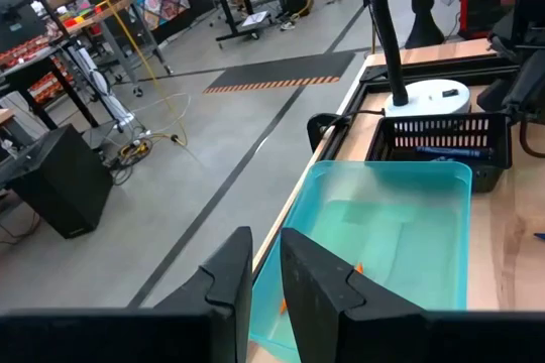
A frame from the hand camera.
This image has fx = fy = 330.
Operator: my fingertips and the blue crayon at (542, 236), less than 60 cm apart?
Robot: Yes
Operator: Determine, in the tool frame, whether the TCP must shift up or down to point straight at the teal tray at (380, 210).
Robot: Move down.
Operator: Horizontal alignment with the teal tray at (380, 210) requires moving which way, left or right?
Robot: Right for the teal tray at (380, 210).
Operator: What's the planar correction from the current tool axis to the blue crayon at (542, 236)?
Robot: Go 30.3 cm right and 10.8 cm down.
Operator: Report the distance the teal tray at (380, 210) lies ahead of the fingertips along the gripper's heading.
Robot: Roughly 30.3 cm ahead of the tips.
